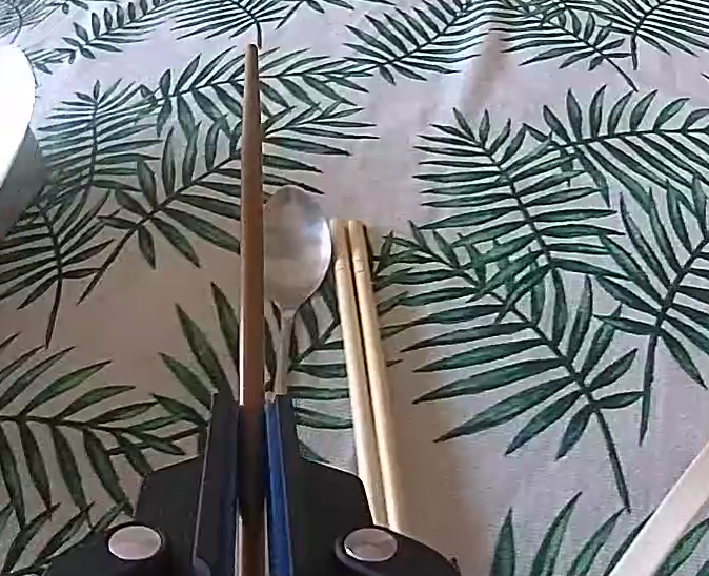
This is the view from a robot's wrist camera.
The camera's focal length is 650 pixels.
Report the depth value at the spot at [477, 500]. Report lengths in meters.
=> 0.176 m or so.
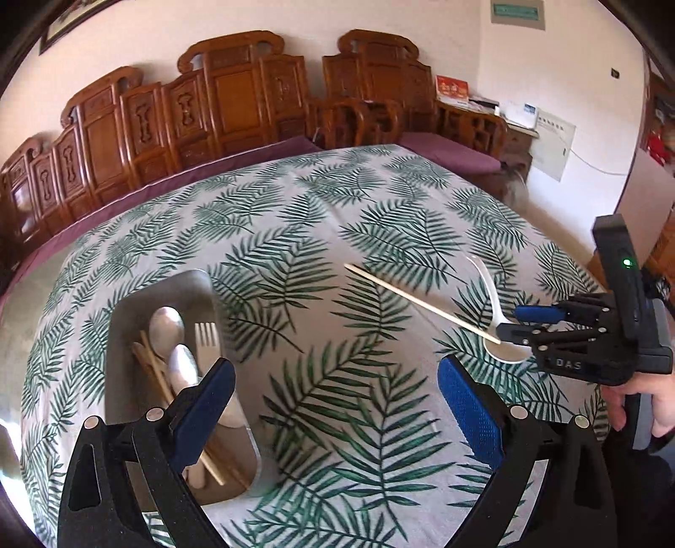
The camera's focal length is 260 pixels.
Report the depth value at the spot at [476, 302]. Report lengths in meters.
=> 0.266 m or so.
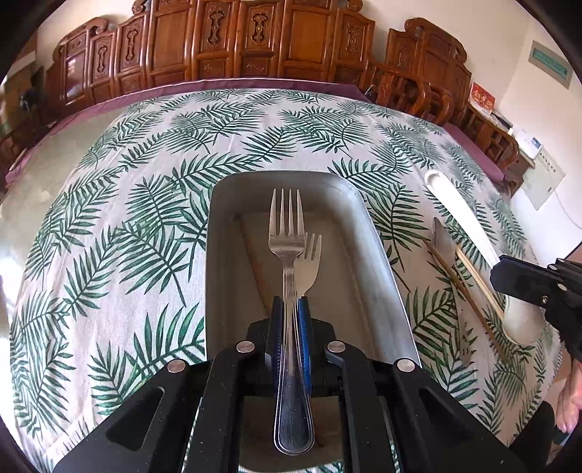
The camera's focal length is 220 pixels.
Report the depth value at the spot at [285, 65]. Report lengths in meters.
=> 0.847 m or so.
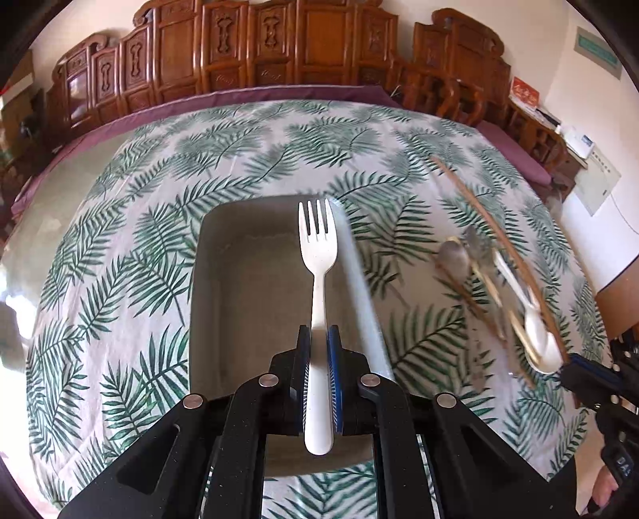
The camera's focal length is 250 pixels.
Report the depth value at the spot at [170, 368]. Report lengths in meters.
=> 0.170 m or so.
